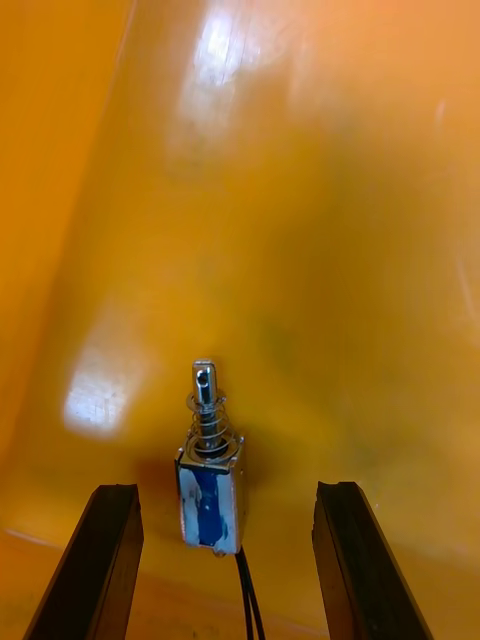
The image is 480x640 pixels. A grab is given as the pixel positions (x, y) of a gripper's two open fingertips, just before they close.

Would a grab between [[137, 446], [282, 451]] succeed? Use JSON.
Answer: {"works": true}

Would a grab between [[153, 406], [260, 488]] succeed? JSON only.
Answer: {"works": false, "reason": "slips"}

